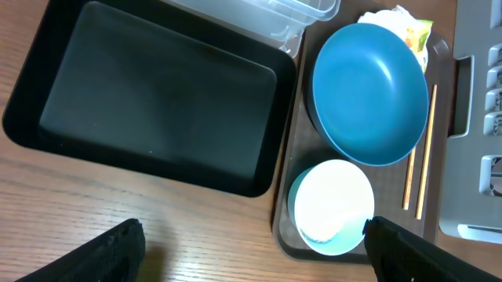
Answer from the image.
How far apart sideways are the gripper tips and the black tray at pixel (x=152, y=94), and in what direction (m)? Left: 0.120 metres.
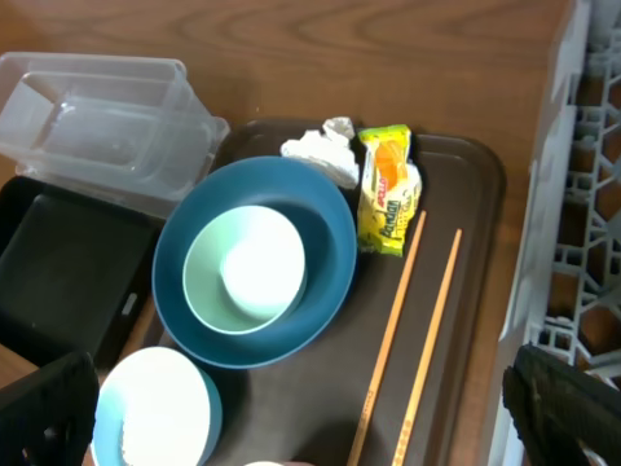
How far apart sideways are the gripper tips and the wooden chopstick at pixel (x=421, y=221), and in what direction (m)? Right: 0.114 metres.
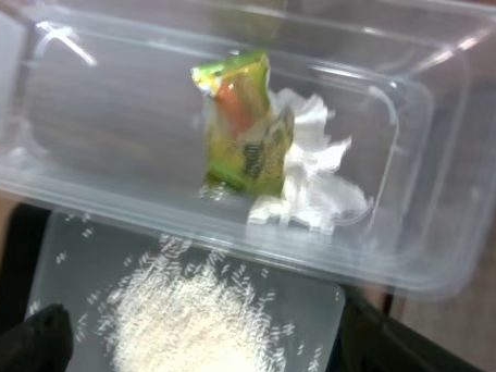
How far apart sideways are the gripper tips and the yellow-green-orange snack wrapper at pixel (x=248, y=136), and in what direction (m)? Right: 0.031 metres.
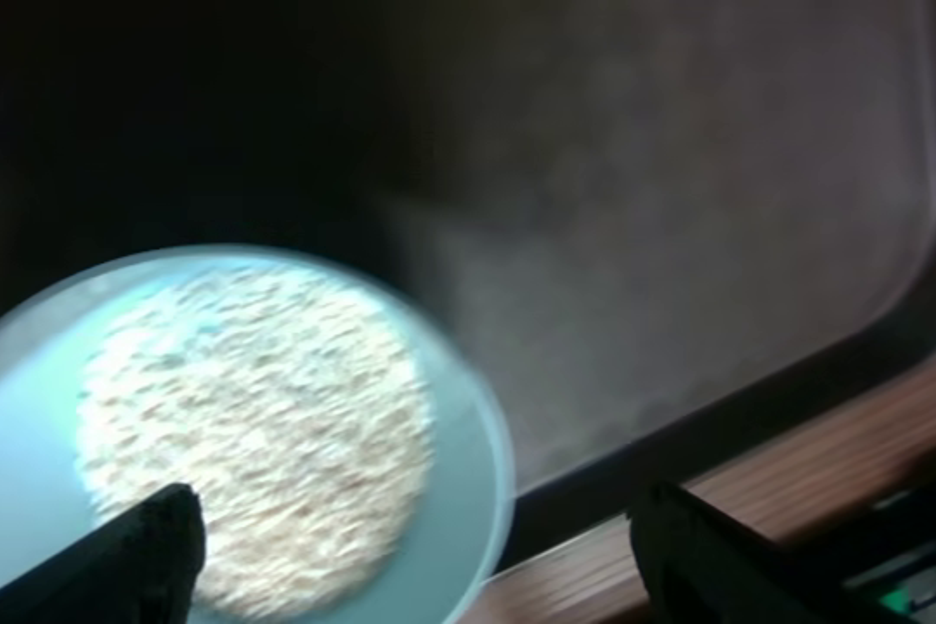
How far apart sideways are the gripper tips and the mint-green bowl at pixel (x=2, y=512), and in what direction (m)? Left: 0.089 metres.
